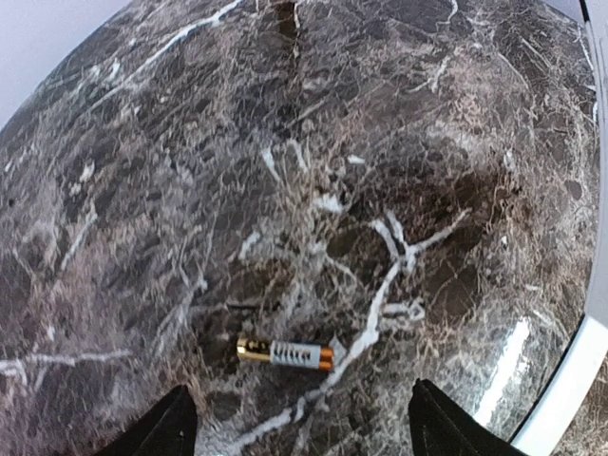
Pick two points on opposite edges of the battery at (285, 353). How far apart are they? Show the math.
Actual size ≈ 4.3 cm
Opposite edges: (236, 347), (333, 359)
Size in the image = √((333 − 236)² + (359 − 347)²) = 98 px
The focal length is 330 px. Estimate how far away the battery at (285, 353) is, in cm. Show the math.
Depth = focal length × actual size ÷ size in the image = 330 × 4.3 ÷ 98 = 14.5 cm
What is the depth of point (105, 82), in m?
0.225
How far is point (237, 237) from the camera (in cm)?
16.6
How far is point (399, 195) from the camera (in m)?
0.169
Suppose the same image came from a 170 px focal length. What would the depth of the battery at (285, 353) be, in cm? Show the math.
Depth = focal length × actual size ÷ size in the image = 170 × 4.3 ÷ 98 = 7.5 cm
